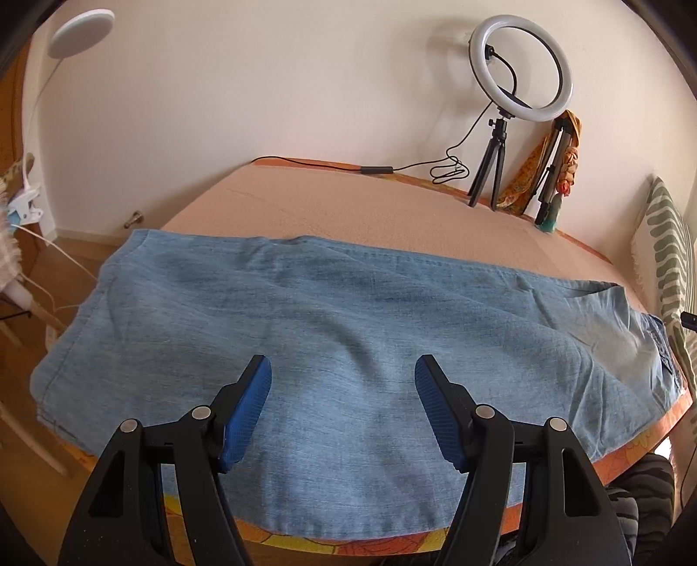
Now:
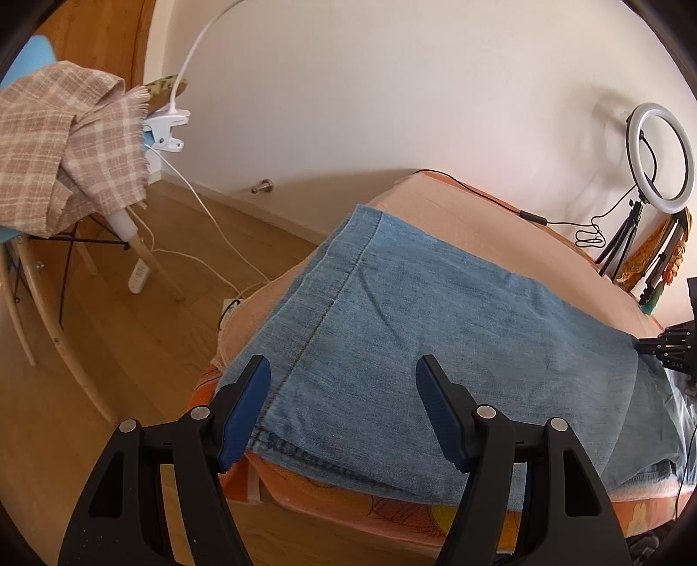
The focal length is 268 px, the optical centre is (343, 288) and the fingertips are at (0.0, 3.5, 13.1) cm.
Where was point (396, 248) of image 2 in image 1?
[147, 260]
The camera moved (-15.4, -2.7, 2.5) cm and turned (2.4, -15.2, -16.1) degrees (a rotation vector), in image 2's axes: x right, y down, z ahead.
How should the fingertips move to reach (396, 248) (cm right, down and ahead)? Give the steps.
Same point in image 1: (147, 260)
Lens distortion: too large to triangulate
Depth ~ 23.9 cm
Right of the camera = (x - centre x) * depth / focal length = (396 - 343) * 23.9 / 268 = 4.7 cm
Down from the camera = (y - centre y) * depth / focal length = (248 - 288) * 23.9 / 268 = -3.6 cm
From the fingertips = (right, down, depth) - fingertips = (4.7, -3.6, 23.9) - (0.0, 3.5, 13.1) = (4.7, -7.1, 10.8) cm
If I closed now, would that point be between the fingertips? no
